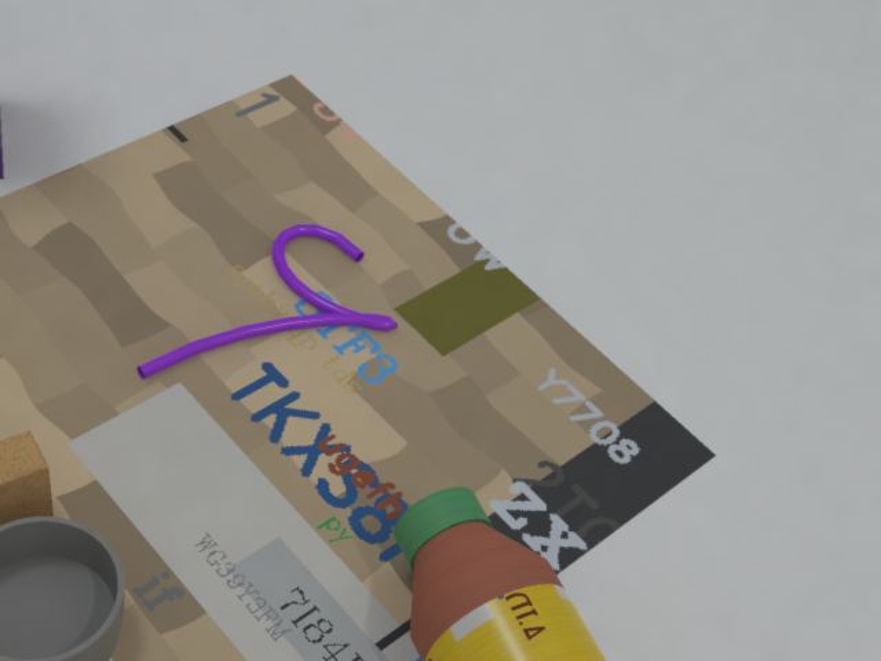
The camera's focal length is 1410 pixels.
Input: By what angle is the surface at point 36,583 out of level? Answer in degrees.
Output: 0
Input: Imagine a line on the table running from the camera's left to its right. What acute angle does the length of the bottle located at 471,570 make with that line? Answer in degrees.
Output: 64
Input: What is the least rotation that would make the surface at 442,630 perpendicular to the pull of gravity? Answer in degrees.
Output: 58
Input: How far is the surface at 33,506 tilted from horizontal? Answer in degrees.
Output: 90
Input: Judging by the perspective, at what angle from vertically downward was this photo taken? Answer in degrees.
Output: 42
